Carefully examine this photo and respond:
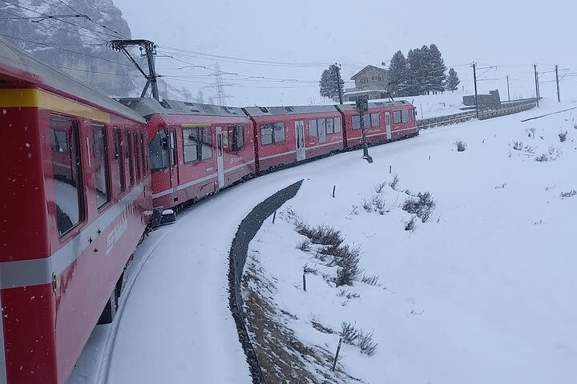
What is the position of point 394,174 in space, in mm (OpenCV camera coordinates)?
(4813, -817, 23125)

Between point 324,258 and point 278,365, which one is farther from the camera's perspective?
point 324,258

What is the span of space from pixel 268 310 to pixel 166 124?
557 centimetres

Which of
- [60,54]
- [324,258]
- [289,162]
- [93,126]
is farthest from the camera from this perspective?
[60,54]

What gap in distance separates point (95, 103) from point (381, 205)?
1428 centimetres

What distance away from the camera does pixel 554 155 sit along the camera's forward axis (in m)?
30.1

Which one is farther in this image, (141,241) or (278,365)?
(141,241)

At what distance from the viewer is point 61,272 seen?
12.5 ft

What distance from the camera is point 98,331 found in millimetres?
6477

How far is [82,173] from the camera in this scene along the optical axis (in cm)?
466

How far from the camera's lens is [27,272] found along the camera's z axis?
11.4ft

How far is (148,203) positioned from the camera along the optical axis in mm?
10828

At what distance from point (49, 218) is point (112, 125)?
10.9 ft

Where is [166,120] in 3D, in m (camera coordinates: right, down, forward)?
(-2.88, -1.69, 12.02)

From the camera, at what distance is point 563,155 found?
29719 millimetres

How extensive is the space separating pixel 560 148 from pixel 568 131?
7.67 metres

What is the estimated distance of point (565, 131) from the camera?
37.2m

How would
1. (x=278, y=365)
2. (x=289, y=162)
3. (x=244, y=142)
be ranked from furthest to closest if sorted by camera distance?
(x=289, y=162), (x=244, y=142), (x=278, y=365)

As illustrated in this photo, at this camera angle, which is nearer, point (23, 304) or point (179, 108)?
point (23, 304)

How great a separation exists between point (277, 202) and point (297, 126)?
27.7 ft

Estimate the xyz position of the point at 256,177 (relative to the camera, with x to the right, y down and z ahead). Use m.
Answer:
(-1.29, -0.59, 20.23)

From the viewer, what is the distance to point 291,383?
612cm

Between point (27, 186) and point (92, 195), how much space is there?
5.34 ft
